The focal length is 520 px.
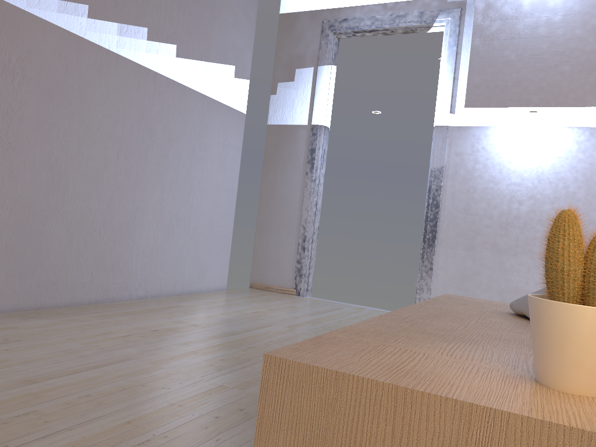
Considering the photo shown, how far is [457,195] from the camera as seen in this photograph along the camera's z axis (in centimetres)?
344

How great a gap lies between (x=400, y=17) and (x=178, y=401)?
318cm

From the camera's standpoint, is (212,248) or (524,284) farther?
(212,248)

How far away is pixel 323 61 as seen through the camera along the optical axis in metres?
3.93

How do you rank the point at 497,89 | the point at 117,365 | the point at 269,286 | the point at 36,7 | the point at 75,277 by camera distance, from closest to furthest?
the point at 117,365, the point at 36,7, the point at 75,277, the point at 497,89, the point at 269,286

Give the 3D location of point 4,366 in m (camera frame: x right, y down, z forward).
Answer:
(-0.87, 0.43, 1.54)

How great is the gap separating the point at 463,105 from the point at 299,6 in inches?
61.0

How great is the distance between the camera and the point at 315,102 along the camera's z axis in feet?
12.9

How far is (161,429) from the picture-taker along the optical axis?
1.21m

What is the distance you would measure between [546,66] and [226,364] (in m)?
2.54

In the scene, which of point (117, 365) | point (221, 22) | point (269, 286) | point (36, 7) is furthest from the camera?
point (269, 286)

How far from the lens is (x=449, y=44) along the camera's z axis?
138 inches

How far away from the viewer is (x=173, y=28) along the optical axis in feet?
10.00

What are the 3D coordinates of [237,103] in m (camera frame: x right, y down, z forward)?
(-0.44, -0.86, 3.71)

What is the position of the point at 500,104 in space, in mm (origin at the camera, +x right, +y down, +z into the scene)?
(1235, -725, 3142)

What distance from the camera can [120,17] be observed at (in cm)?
269

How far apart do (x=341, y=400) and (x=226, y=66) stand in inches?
125

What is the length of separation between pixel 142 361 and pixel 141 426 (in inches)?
21.9

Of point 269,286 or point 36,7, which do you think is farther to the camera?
point 269,286

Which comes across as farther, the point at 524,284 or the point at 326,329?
the point at 524,284

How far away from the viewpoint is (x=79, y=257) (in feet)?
8.52

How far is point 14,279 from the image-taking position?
2295 millimetres

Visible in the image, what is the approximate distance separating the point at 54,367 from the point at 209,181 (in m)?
2.06
